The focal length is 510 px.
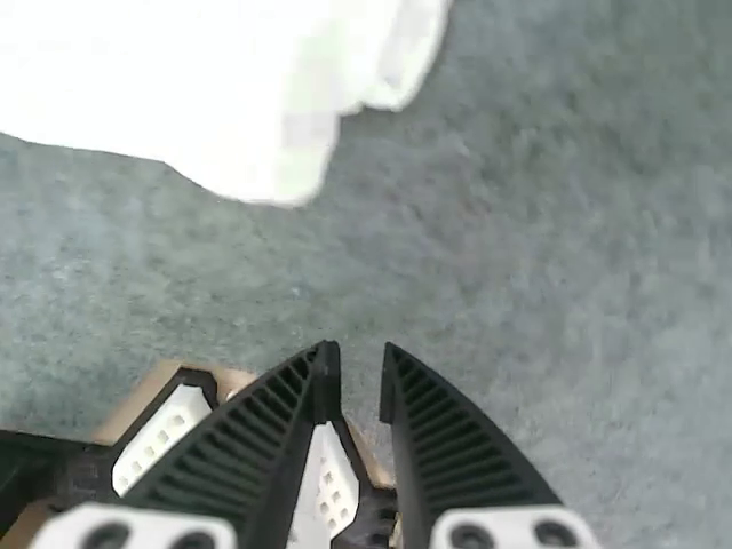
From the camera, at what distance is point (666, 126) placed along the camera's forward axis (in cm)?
18.6

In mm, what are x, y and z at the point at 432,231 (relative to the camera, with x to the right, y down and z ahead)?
(22, -17, 201)

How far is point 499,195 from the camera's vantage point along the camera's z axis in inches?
7.69

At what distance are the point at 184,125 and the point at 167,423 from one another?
12.3cm

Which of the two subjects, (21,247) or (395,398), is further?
(21,247)

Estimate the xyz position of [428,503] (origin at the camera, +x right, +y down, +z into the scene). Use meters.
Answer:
(0.008, 0.037, 0.083)

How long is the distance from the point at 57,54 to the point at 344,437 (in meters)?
0.186

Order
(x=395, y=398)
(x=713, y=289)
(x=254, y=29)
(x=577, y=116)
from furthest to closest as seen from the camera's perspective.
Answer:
(x=713, y=289), (x=577, y=116), (x=254, y=29), (x=395, y=398)

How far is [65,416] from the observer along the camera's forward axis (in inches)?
9.31

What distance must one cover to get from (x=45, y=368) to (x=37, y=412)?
0.026 metres

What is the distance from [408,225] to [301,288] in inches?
2.01

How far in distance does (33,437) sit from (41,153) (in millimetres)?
136

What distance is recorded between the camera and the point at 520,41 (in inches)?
6.88

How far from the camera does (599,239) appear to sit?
203 millimetres

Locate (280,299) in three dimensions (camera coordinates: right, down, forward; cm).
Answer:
(-4.0, 1.0, 21.2)

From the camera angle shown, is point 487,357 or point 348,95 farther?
point 487,357

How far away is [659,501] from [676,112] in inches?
7.49

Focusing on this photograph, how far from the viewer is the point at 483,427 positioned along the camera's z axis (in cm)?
10.0

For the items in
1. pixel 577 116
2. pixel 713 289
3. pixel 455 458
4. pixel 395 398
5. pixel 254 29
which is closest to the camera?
pixel 455 458

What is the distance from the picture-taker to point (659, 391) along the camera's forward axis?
0.763ft

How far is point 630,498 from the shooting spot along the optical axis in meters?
0.258

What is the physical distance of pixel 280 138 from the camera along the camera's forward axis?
17.8cm

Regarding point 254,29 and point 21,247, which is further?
point 21,247
